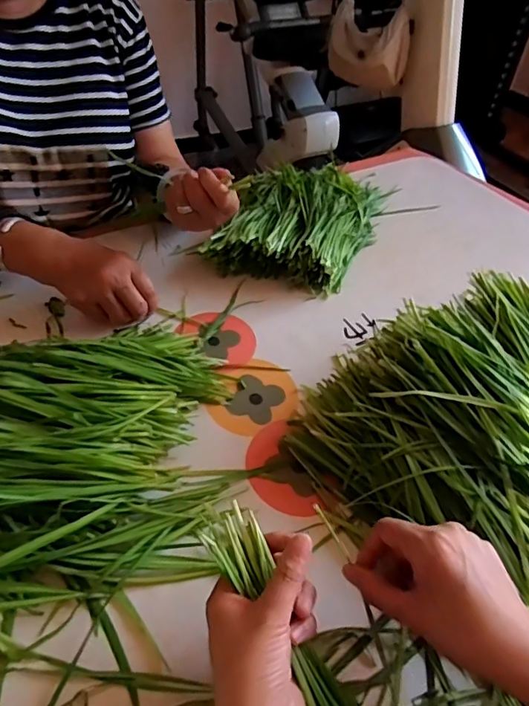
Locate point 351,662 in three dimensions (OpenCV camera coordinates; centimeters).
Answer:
(6.1, 21.9, 34.8)

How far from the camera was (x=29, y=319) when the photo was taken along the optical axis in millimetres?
586

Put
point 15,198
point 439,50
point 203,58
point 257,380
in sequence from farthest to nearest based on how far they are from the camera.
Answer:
1. point 203,58
2. point 439,50
3. point 15,198
4. point 257,380

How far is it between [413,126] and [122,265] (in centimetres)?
109.6

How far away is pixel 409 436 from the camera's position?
1.327 feet

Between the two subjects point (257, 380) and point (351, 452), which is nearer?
point (351, 452)

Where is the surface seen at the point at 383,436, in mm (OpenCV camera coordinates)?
(99, 70, 409)

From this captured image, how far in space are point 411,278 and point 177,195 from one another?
331 millimetres

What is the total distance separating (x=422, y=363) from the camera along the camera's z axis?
41.4 cm

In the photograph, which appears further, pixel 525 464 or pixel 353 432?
pixel 353 432

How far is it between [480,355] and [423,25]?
3.646 feet

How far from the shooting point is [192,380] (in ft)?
1.630

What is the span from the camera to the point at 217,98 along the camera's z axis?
2303 millimetres

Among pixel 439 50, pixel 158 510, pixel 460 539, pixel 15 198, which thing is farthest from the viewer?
pixel 439 50

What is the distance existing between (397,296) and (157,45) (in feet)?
6.979

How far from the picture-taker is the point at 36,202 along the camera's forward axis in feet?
2.177

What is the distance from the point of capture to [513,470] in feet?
1.235

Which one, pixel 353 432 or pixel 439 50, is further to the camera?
pixel 439 50

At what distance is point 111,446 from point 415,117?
125.2 centimetres

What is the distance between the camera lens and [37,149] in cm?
64.6

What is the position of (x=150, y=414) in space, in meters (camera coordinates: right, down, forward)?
(-0.104, 0.056, 0.449)

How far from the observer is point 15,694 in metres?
0.329

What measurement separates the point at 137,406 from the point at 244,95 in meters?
2.163
